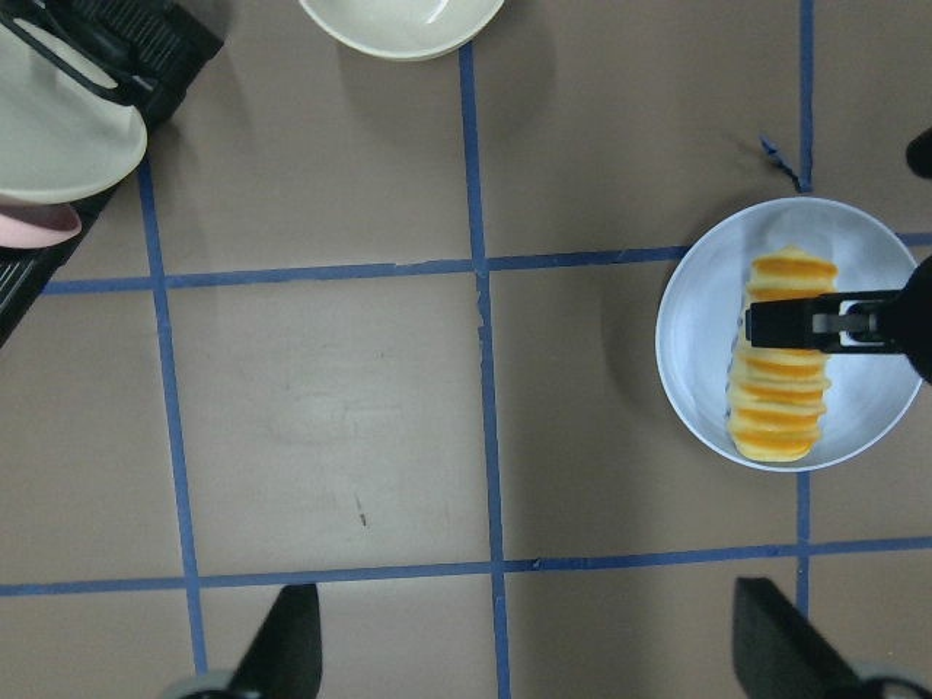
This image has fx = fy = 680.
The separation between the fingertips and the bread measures 36.9 centimeters.
